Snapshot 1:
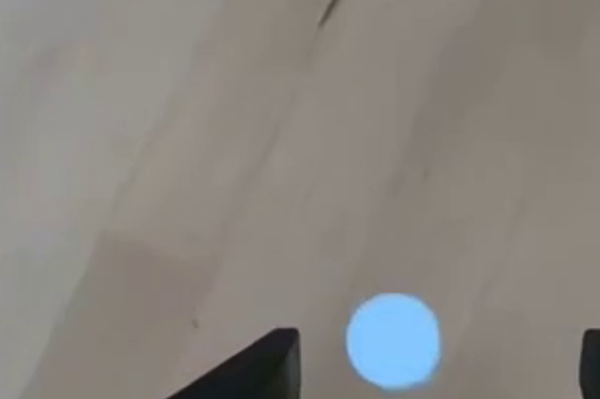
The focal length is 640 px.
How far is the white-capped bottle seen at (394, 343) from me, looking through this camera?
17.7 centimeters.
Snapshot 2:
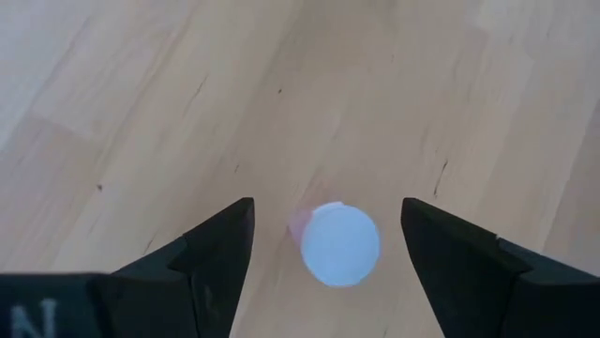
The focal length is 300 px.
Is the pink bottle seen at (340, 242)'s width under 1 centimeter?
Nope.
